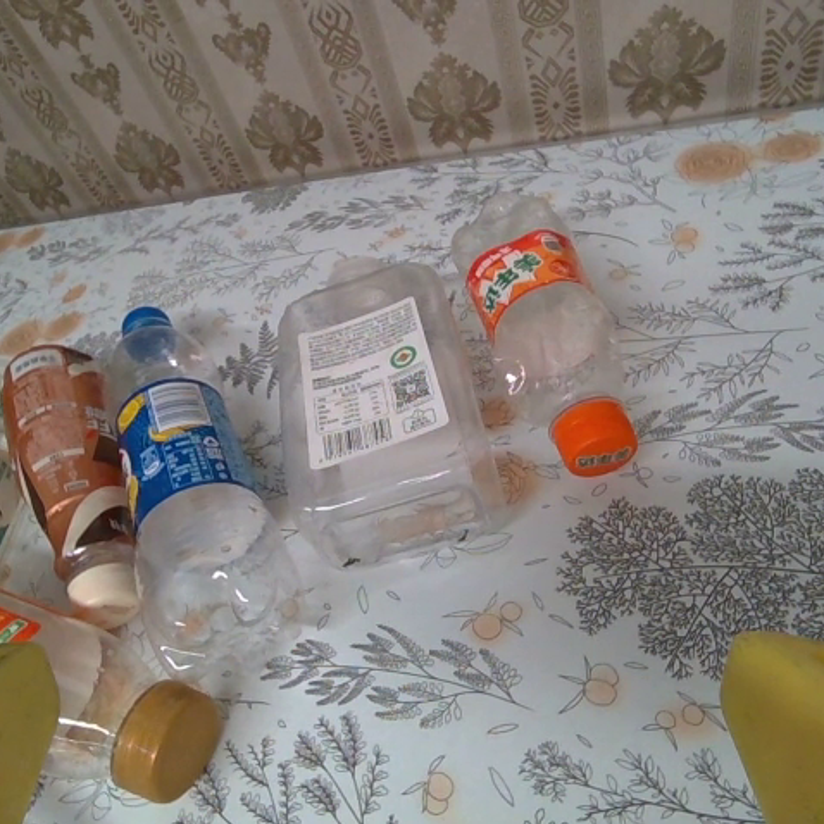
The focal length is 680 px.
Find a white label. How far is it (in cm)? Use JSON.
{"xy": [373, 397], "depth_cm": 29.1}
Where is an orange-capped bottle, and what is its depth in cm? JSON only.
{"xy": [550, 328], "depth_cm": 27.9}
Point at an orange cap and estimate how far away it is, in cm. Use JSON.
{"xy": [592, 431], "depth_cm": 26.1}
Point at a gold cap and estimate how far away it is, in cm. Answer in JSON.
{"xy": [171, 733], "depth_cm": 24.1}
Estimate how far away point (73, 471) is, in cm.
33.2
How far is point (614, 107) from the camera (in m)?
0.46
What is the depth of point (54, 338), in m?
0.50
